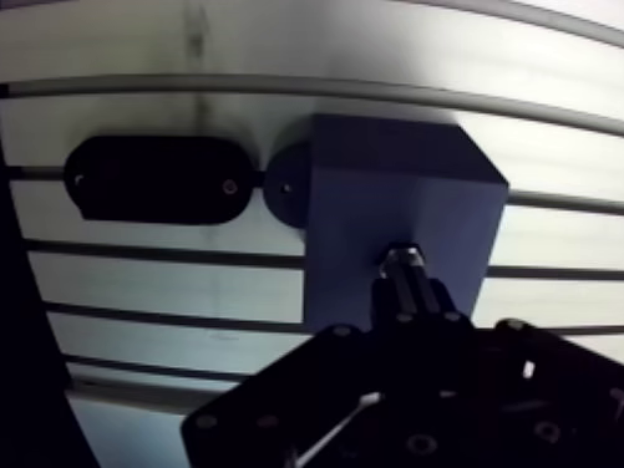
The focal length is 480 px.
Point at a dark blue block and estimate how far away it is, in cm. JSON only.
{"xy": [410, 186], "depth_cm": 16.9}
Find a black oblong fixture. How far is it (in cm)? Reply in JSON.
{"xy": [142, 179], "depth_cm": 22.8}
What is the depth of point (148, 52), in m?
0.206
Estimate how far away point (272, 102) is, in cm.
22.2
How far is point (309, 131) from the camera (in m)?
0.230
